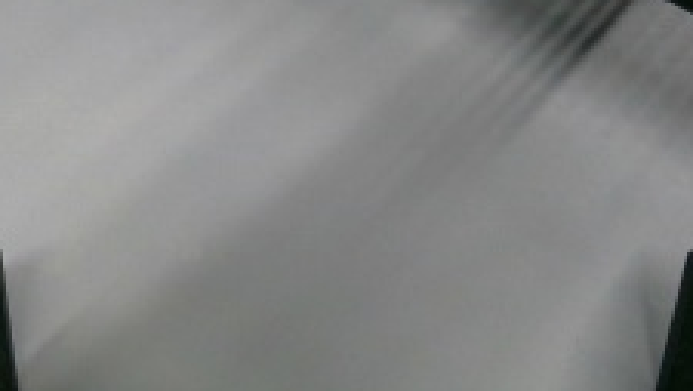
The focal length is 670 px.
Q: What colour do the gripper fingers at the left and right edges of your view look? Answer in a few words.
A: Black or very dark
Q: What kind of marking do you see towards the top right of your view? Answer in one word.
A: Streaks
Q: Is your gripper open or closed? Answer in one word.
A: Open
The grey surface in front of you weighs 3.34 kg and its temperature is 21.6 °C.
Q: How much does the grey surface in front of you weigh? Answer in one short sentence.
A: The grey surface weighs 3.34 kg.
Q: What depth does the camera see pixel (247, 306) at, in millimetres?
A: 134
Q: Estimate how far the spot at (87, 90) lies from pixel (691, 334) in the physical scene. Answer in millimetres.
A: 135
